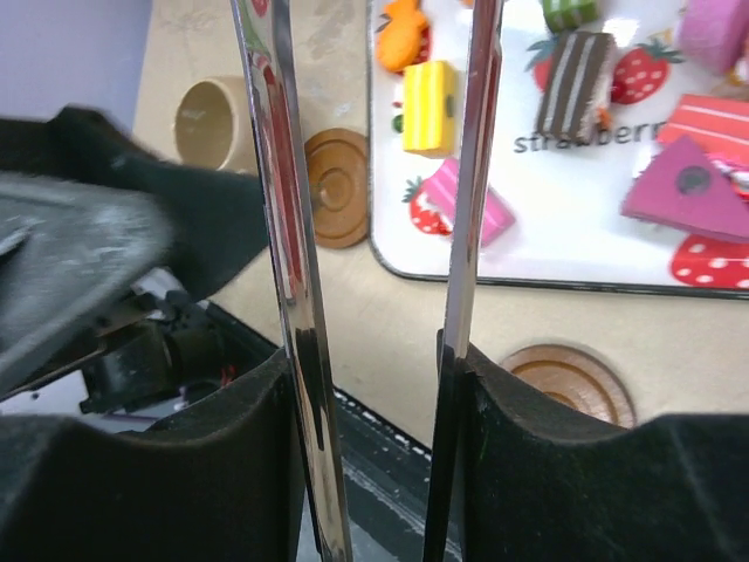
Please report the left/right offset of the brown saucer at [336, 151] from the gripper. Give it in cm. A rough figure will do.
4 cm left.
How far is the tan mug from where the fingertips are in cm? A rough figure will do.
approx 37 cm
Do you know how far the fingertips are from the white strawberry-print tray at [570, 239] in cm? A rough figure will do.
Distance is 23 cm.
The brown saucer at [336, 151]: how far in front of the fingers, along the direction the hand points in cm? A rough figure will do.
Something like 28 cm.
